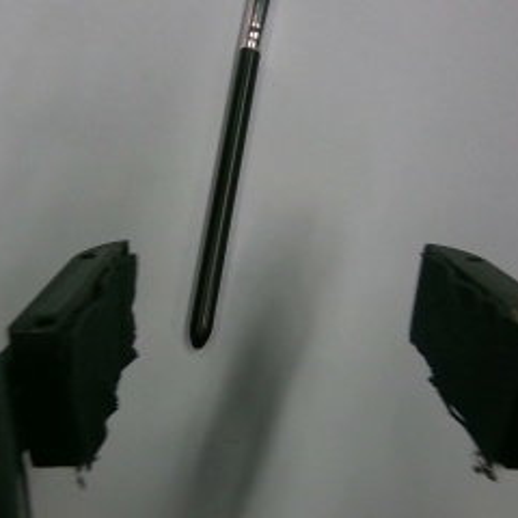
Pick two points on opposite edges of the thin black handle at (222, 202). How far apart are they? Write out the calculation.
Actual span ≈ 10.7 cm
Endpoints: (197, 348), (249, 48)
Span in pixels = sqrt((249 - 197)^2 + (348 - 48)^2) = 304 px
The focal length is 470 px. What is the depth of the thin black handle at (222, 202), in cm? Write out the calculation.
Distance = focal length * actual span / span in pixels = 470 * 10.7 / 304 = 16.5 cm
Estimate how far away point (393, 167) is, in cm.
16.7
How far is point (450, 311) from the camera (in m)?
0.09
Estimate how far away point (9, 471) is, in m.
0.05
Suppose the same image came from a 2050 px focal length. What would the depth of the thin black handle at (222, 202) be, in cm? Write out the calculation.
Distance = focal length * actual span / span in pixels = 2050 * 10.7 / 304 = 72.2 cm
